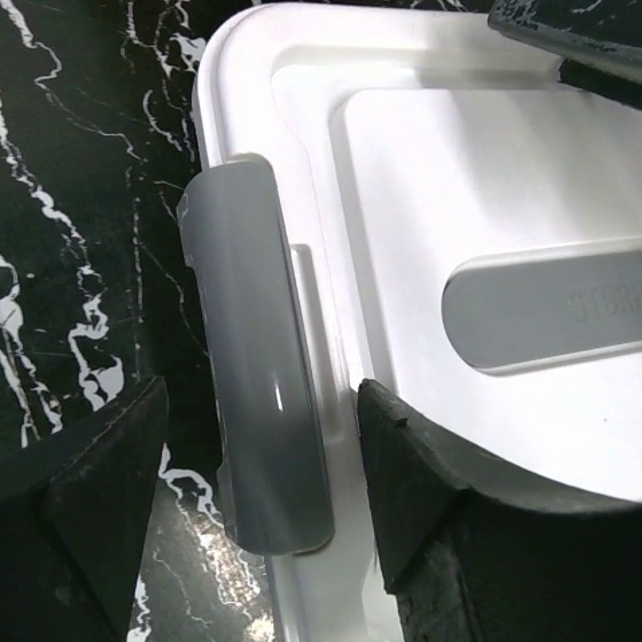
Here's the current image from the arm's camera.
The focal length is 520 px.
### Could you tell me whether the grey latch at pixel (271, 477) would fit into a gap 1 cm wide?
no

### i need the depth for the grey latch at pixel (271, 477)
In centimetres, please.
It's 13.1 cm away.

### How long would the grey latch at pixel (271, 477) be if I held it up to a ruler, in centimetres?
close to 10.1 cm

